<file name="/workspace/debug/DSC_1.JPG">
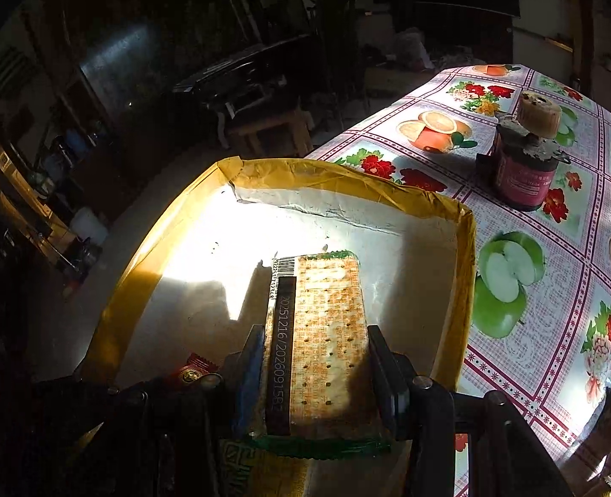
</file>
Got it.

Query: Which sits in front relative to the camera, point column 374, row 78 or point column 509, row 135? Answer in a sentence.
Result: Point column 509, row 135 is nearer.
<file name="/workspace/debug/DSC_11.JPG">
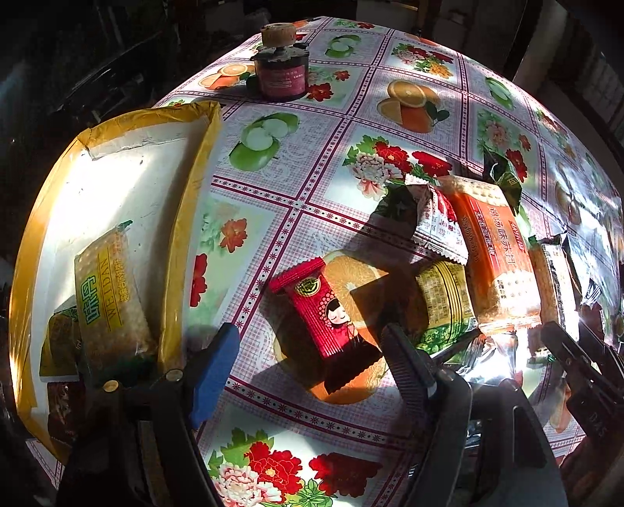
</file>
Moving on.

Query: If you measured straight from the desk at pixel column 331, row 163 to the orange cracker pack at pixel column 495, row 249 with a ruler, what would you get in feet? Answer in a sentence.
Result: I'd say 0.4 feet.
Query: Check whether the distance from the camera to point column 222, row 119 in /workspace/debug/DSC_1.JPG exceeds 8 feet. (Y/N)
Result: N
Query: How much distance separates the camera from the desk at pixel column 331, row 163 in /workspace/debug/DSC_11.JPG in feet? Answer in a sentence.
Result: The depth is 0.6 feet.
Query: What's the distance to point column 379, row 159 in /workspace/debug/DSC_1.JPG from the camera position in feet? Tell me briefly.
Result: Close to 0.7 feet.
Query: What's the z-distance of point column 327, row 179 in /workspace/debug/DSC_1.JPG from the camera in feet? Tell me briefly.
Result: Roughly 0.5 feet.
